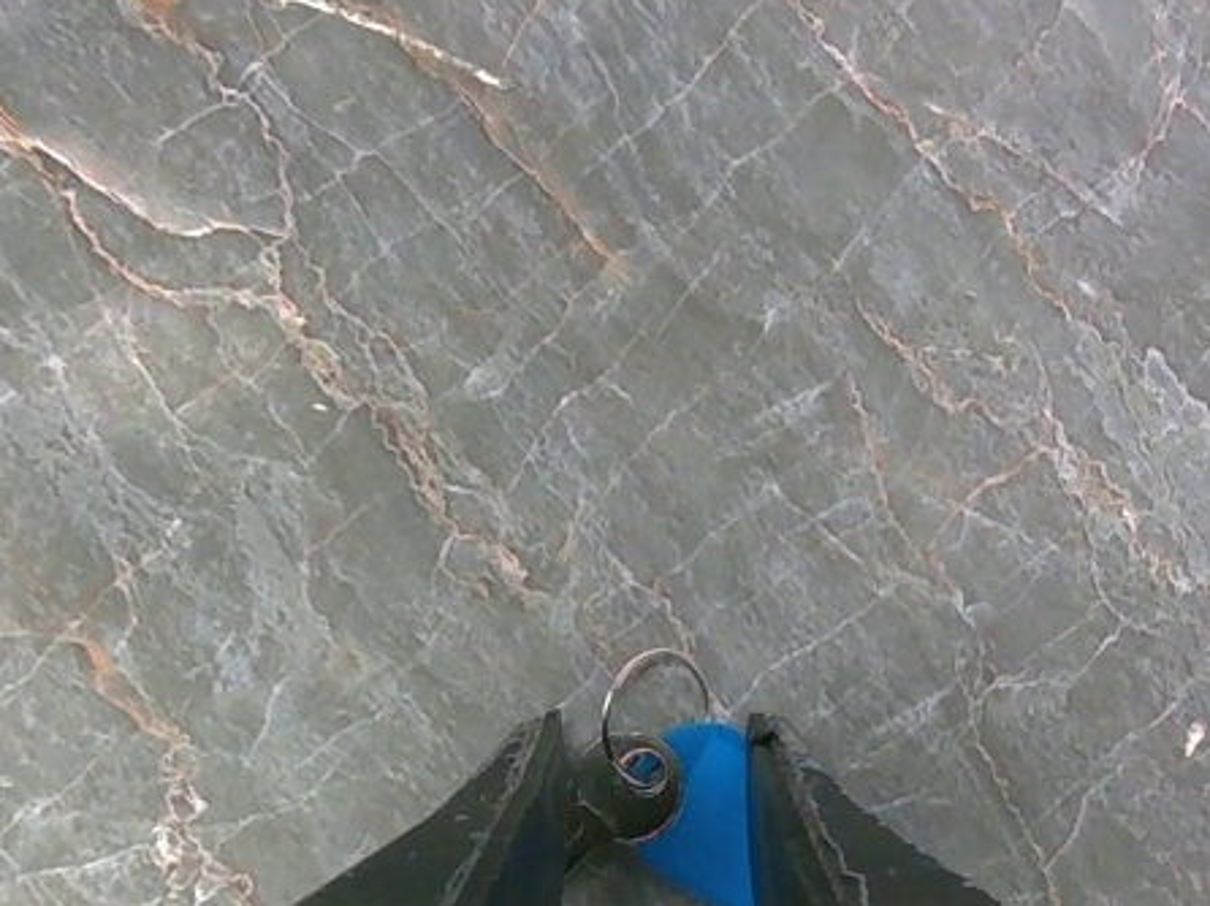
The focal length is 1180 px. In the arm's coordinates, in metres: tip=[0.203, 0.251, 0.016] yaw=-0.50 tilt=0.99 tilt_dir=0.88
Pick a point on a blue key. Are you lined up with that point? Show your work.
Blue key: at (701, 850)
Where the gripper would land if lowered straight down: (641, 738)
Offset right in the picture ≈ 0.008 m
Offset up in the picture ≈ -0.015 m
Picture right, in the arm's axes = (cos(yaw), sin(yaw)) = (cos(-0.50), sin(-0.50)) = (0.878, -0.479)
Picture up, in the arm's axes = (-sin(yaw), cos(yaw)) = (0.479, 0.878)
Move = offset right · picture right + offset up · picture up = 0.008 · (0.878, -0.479) + (-0.015) · (0.479, 0.878) = (0.000, -0.017) m
New position = tip + move = (0.203, 0.251) + (0.000, -0.017) = (0.203, 0.234) m
Length of the move = √(0.000² + (-0.017)²) = 0.017 m
Lined up (within 0.02 m)? 0.017 < 0.02, so yes
